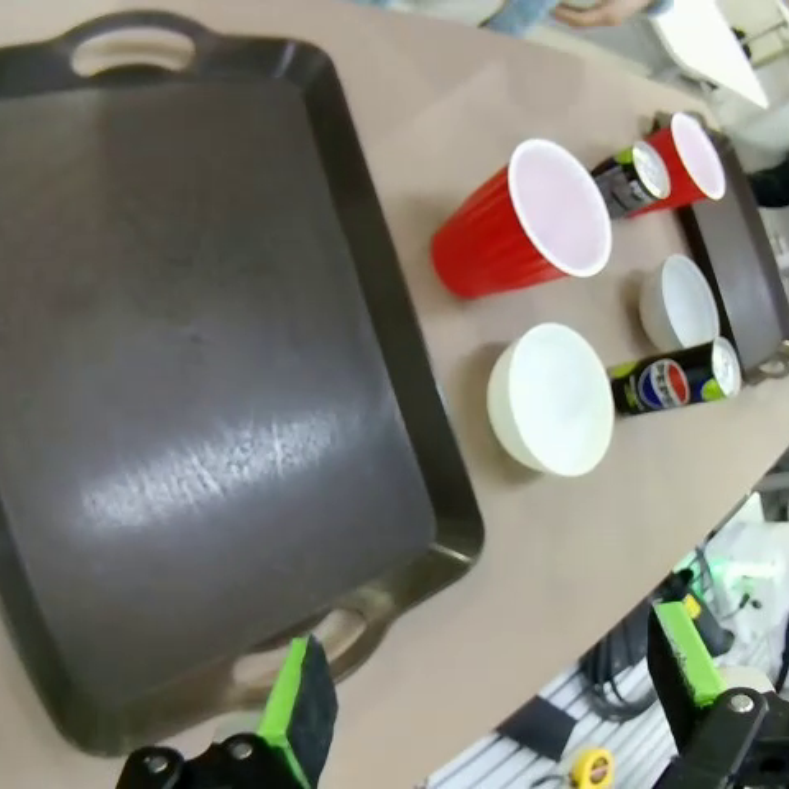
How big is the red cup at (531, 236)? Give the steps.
Physical span ≈ 12.1 cm
Edge pixels: (474, 296), (589, 177)
Span in pixels = √((589 − 474)² + (296 − 177)²) = 165 px
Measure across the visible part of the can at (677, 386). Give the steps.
Physical span ≈ 4.6 cm
Edge pixels: (668, 353), (683, 405)
Span in pixels = √((683 − 668)² + (405 − 353)²) = 54 px
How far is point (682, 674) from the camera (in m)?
0.100
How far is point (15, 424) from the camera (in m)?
0.234
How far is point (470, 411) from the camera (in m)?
0.430
